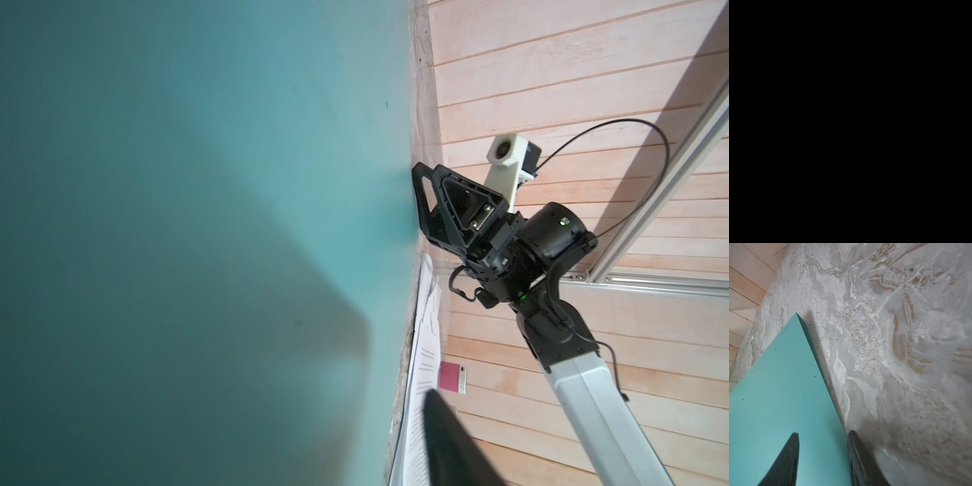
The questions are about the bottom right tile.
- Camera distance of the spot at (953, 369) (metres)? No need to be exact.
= 0.08
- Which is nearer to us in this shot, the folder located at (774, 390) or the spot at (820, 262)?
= folder located at (774, 390)
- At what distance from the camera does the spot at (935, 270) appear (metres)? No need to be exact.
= 0.10
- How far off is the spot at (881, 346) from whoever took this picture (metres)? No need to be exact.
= 0.11
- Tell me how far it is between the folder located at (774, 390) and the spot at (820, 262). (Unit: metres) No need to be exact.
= 0.20
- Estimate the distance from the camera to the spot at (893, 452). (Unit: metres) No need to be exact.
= 0.09
